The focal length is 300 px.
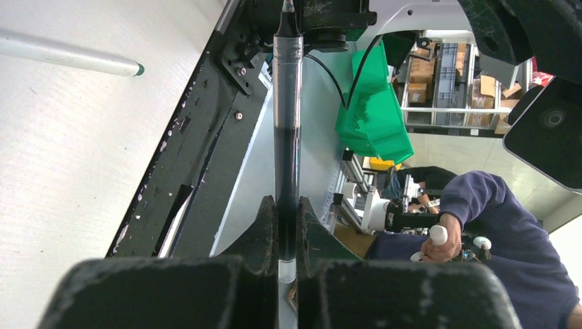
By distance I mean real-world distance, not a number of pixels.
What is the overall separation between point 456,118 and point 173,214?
413.3 centimetres

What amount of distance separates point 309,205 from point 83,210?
0.195 m

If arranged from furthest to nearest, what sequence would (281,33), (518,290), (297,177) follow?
(518,290), (297,177), (281,33)

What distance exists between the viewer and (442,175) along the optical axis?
2325 millimetres

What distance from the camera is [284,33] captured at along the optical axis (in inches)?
3.39

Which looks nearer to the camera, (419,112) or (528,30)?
(528,30)

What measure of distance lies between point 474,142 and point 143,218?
171.23 inches

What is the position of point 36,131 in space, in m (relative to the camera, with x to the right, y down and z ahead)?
(-0.170, -0.022, 0.193)

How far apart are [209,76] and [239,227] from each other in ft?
0.659

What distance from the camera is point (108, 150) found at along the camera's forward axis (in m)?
0.237

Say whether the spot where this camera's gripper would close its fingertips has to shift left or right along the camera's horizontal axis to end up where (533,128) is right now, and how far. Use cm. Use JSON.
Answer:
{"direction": "right", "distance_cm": 11.2}

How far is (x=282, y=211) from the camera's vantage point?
0.116 metres

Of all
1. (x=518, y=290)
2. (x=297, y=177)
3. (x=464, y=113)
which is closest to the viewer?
(x=297, y=177)

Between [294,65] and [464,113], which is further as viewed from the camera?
[464,113]

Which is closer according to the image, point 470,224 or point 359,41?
point 359,41

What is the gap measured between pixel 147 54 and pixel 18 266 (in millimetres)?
185

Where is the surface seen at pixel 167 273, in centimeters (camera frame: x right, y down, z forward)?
(-1.4, 1.2, 3.3)

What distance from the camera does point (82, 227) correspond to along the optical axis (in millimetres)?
226

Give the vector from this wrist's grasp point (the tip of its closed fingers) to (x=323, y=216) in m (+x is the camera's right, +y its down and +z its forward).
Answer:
(0.075, 0.102, 0.548)

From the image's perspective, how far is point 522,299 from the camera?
744mm

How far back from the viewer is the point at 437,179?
2.331 m

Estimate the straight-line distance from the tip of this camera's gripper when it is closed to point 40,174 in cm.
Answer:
17.6

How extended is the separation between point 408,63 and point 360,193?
3.590m

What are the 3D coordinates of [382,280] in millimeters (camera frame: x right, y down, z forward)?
(10, 13, 32)

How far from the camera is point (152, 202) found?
0.278 meters

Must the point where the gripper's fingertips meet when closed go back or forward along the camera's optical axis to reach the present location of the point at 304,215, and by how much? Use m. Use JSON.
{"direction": "back", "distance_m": 0.038}

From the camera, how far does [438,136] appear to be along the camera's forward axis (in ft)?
13.140
